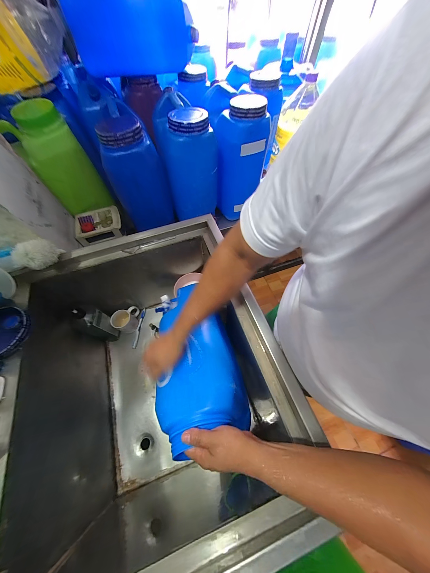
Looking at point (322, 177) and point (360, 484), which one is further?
point (360, 484)

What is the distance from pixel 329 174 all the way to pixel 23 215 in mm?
657

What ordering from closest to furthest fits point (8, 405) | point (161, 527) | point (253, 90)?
point (8, 405)
point (161, 527)
point (253, 90)

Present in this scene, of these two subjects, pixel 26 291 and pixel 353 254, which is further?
pixel 26 291

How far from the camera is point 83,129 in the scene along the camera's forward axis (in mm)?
773

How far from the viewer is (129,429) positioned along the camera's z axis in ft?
2.146

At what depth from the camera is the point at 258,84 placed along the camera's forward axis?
2.112 feet

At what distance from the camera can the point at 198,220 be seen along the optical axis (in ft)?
1.902

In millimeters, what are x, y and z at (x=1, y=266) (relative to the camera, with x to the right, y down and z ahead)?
(-539, -51, 458)

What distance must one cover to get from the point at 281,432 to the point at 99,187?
1.099 metres

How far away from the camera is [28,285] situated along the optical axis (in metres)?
0.511

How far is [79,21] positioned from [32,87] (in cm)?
25.3

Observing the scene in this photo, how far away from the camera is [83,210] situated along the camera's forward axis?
71.0 centimetres

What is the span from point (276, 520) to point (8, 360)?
624 millimetres

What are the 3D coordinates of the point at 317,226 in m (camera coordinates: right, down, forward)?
(0.111, -0.065, 0.196)

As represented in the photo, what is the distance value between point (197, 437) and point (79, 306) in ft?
1.905

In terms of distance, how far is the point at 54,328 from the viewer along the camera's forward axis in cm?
59.9

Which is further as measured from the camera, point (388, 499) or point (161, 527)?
point (161, 527)

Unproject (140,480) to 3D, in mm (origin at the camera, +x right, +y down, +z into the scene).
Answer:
(-242, 629, 588)

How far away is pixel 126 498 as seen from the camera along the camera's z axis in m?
0.558

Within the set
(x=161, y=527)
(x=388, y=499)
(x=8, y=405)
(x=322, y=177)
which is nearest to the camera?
(x=322, y=177)

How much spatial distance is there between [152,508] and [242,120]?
4.102 ft

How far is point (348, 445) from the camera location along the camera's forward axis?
372mm
